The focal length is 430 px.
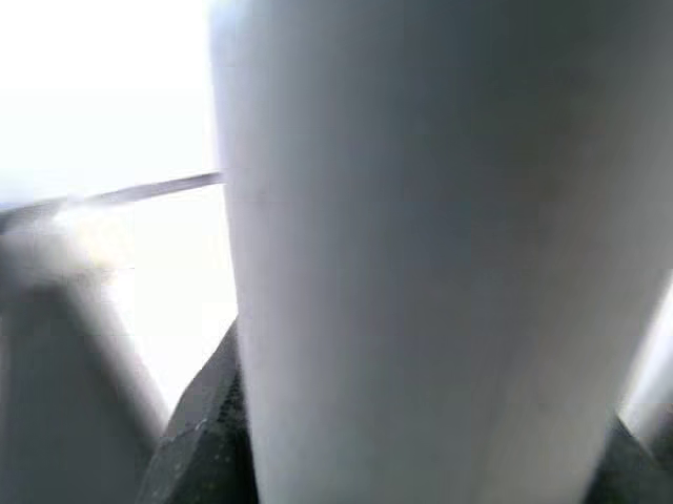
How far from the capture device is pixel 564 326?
5.0cm

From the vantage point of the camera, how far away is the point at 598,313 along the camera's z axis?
51 millimetres

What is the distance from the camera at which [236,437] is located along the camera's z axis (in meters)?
0.064

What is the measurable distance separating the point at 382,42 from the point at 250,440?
5.9 cm

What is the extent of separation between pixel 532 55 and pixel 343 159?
0.79 inches

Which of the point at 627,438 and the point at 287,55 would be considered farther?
the point at 627,438

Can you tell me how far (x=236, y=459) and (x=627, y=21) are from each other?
0.070 meters

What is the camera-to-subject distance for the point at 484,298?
0.158 ft

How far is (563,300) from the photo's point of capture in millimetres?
49

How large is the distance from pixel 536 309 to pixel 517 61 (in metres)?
0.027

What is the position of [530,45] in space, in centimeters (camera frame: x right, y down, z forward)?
(1.7, -1.9, 3.9)

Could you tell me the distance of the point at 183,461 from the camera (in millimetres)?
59

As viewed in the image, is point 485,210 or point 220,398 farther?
point 220,398

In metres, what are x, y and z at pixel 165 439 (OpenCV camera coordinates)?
(-0.026, 0.028, 0.062)

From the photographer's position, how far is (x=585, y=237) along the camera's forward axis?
4.6 centimetres

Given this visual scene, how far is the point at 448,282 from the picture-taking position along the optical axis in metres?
0.048

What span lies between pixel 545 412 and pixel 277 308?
38mm

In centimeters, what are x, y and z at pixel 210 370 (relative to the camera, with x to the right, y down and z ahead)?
(-2.1, 2.0, 7.0)

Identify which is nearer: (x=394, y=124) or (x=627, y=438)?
(x=394, y=124)

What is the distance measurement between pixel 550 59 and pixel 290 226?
3.1 centimetres

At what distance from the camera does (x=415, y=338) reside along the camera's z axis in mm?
51
